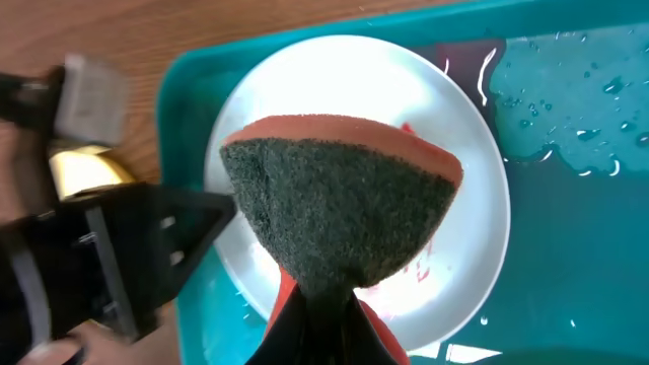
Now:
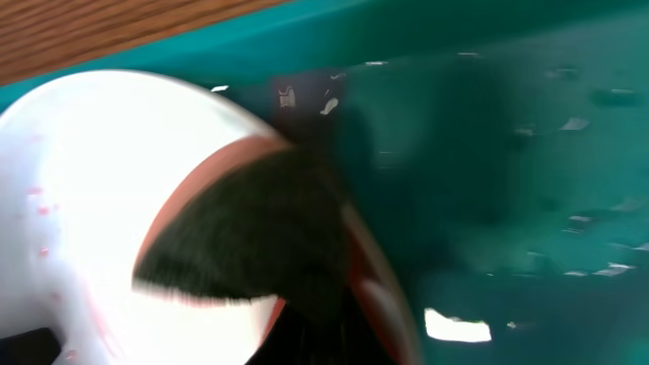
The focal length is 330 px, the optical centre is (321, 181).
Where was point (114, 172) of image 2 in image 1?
[327, 94]
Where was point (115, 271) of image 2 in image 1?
hidden
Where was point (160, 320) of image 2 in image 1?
hidden
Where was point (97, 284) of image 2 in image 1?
hidden
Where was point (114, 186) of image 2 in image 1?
[324, 103]
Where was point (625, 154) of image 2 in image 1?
out of view
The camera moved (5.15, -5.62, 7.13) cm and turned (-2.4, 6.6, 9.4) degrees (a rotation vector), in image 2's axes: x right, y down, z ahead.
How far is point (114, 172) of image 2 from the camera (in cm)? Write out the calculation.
Match in image 1: (327, 94)
Lens distortion: small
Corrected for the turn = (327, 94) rotated by (2.4, -6.6, -9.4) degrees = (273, 82)
Shift in x = 273 − 114 = 159 px
Pixels from centre = 273 − 321 = -48 px
Depth = (focal length × move right − pixels from centre × move ahead) ÷ shift = (330 × 5.15 − (-48) × 7.13) ÷ 159 = (1699.5 − (-342.24)) ÷ 159 = 2041.74 ÷ 159 = 12.8 cm
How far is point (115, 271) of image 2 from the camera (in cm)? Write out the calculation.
Match in image 1: hidden, so can't triangulate
Estimated depth ≈ 14.0 cm
